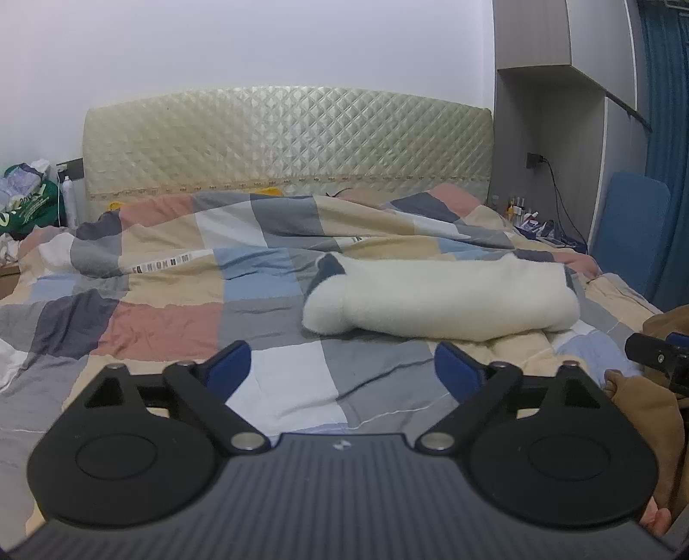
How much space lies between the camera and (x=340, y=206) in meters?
0.830

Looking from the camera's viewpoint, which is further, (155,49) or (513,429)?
(155,49)

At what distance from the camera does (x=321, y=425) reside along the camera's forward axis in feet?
1.189

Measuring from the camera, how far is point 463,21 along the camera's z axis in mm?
1238

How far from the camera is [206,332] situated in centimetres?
52.6

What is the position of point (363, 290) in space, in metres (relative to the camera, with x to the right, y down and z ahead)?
(0.031, 0.034, 0.527)

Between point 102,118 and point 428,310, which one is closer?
point 428,310

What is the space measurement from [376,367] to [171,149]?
3.467ft

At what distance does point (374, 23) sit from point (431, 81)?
393 millimetres

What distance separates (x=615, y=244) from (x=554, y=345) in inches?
46.46

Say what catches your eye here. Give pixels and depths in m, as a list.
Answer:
- bed (173, 302): 0.605 m

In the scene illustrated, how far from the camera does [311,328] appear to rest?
0.514 m

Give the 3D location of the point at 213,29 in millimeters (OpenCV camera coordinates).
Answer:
(-529, -974, 956)

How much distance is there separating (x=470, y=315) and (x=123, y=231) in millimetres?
883

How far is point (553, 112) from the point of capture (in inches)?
53.45

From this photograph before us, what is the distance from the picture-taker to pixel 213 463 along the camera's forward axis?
0.050 metres

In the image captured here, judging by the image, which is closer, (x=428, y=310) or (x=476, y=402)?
(x=476, y=402)

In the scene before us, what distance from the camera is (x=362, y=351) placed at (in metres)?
0.493
